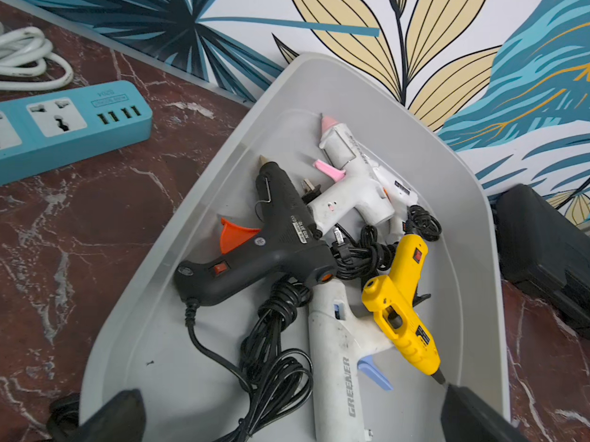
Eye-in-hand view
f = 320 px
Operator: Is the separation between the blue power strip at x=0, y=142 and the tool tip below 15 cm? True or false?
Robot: False.
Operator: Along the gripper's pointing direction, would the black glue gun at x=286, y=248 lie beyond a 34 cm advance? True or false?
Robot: False.
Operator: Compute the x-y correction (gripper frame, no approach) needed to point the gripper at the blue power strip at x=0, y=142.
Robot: Left by 22.6 cm and up by 3.0 cm.
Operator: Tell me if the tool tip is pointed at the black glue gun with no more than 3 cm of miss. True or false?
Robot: False.
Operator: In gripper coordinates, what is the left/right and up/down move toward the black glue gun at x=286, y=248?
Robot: Left by 0.6 cm and down by 6.3 cm.
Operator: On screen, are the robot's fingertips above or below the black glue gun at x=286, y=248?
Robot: Below.
